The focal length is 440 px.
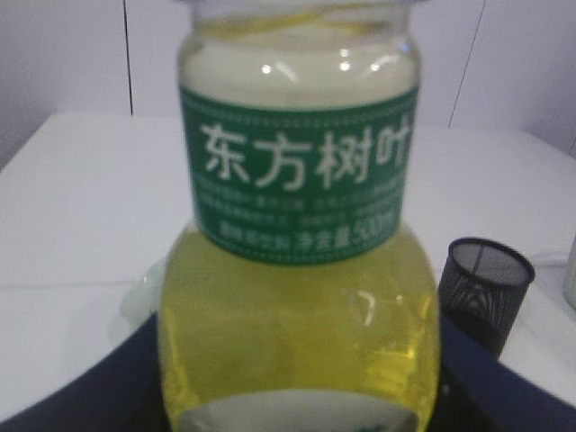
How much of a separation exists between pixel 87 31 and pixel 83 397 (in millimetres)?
986

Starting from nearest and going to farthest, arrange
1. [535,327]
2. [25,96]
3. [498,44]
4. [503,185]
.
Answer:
[535,327]
[503,185]
[25,96]
[498,44]

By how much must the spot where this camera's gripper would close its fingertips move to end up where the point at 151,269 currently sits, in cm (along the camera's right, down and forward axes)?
(-14.1, 3.8, 33.3)

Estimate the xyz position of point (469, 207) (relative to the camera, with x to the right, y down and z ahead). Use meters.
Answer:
(0.307, 0.011, 0.753)

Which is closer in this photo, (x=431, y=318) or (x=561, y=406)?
(x=561, y=406)

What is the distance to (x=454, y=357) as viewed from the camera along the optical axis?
0.083 metres

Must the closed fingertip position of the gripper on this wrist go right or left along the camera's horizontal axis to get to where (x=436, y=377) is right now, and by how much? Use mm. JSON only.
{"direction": "right", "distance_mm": 25}

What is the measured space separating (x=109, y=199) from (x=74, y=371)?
1.032 ft

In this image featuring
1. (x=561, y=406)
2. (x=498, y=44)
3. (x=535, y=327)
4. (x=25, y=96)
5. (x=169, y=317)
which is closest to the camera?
(x=561, y=406)

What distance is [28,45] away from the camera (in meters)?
0.900

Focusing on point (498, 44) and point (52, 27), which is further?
point (498, 44)

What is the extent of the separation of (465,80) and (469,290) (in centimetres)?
77.7

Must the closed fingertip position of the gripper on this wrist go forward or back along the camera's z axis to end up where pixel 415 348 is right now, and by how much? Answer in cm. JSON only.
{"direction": "back", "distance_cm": 2.6}

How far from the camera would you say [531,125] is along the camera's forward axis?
3.808ft

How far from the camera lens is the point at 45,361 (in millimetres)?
412

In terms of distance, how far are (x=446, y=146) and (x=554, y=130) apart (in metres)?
0.396

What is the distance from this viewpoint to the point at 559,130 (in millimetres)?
1180

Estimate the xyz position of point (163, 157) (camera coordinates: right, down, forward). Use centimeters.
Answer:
(-22.9, -8.1, 81.4)

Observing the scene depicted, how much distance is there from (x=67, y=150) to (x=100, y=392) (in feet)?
2.705

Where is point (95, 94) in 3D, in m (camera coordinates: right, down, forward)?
(-0.418, -0.233, 0.970)

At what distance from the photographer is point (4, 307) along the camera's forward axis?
1.524 ft

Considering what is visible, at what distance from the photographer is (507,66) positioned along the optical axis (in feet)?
3.498

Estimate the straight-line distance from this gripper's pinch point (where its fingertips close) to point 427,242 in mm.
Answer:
564

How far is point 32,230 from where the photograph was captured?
1.917ft

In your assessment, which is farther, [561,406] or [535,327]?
[535,327]

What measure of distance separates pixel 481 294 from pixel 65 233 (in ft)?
1.660

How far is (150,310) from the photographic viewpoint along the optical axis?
41.8 cm
